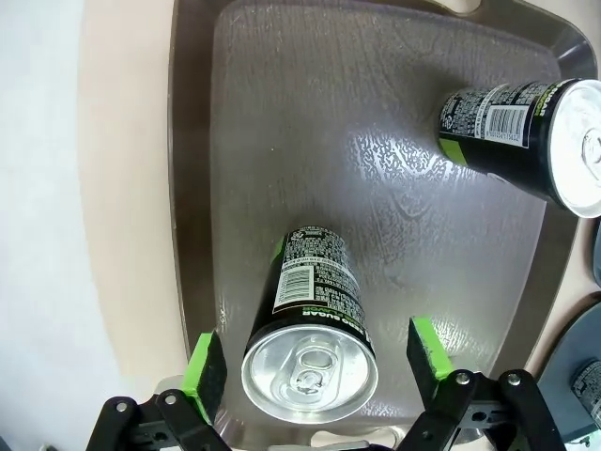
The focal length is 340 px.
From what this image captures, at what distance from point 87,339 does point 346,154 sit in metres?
0.295

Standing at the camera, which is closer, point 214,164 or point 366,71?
point 366,71

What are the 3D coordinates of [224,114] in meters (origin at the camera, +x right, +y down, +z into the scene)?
(-0.048, -0.073, 0.203)

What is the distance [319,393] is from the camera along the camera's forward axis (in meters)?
0.124

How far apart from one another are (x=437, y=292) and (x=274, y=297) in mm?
154

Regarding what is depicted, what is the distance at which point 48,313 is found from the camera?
273 millimetres

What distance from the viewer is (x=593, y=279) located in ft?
0.783

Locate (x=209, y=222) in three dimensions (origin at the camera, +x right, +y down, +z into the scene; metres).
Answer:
(-0.062, -0.005, 0.227)

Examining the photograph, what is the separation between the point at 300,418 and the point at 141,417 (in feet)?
0.222

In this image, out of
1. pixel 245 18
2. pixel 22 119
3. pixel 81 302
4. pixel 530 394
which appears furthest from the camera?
pixel 81 302

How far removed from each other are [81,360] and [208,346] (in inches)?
11.02

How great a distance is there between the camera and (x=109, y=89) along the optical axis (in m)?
0.198

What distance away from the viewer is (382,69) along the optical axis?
190 millimetres

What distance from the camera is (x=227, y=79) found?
19.5 centimetres

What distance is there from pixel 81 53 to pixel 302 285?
0.227 metres

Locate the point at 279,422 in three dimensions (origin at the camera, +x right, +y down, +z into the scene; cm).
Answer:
(-2.1, 19.0, 30.0)

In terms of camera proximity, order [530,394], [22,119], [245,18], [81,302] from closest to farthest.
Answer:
1. [530,394]
2. [245,18]
3. [22,119]
4. [81,302]

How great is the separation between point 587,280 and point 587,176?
235 millimetres

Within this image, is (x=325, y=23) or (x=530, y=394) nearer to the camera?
(x=530, y=394)

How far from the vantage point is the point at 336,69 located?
0.628ft

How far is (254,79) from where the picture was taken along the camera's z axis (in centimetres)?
19.5

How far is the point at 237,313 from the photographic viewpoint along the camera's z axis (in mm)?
253

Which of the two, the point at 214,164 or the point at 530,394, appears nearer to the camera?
the point at 530,394
